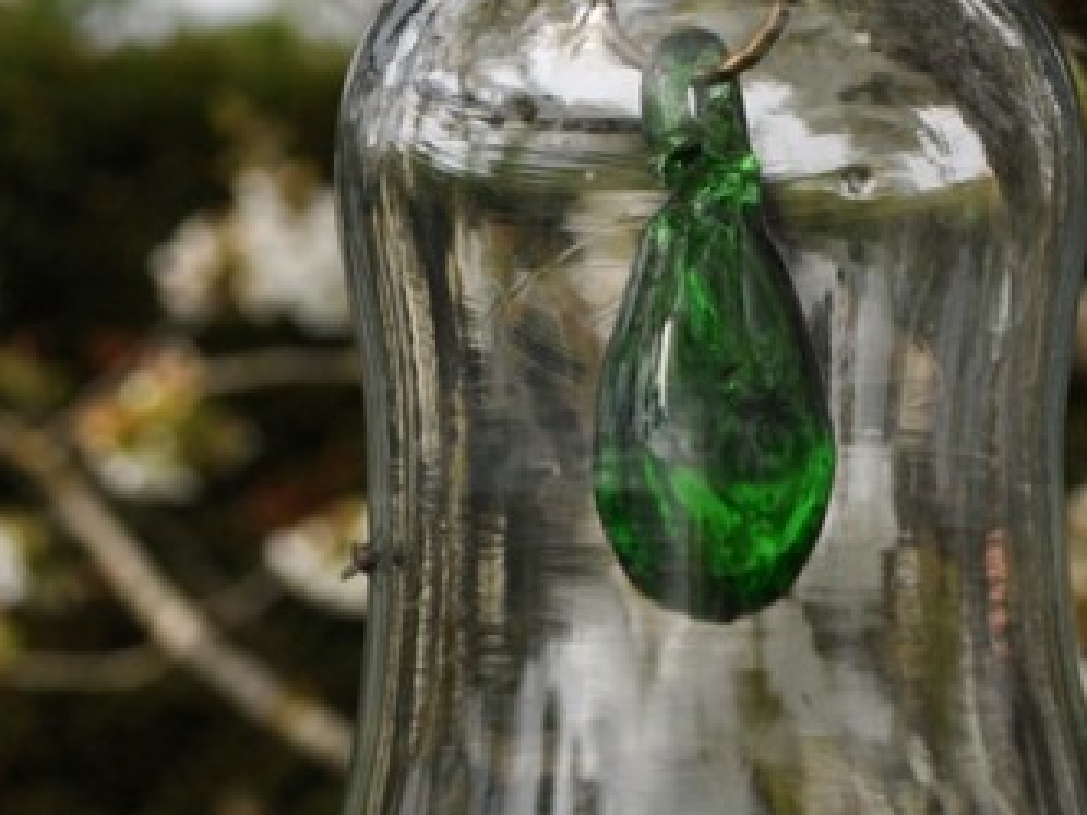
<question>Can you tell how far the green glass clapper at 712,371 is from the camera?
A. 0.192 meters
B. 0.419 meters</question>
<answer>B</answer>
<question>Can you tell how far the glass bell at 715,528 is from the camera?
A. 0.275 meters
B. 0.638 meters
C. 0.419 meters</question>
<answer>C</answer>
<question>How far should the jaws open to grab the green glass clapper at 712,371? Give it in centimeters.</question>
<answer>2.0 centimeters</answer>
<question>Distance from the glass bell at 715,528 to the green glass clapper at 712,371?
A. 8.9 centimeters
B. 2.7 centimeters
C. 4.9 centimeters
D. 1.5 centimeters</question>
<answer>D</answer>
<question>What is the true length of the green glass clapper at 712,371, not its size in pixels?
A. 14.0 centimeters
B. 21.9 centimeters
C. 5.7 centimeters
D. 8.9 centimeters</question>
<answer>C</answer>
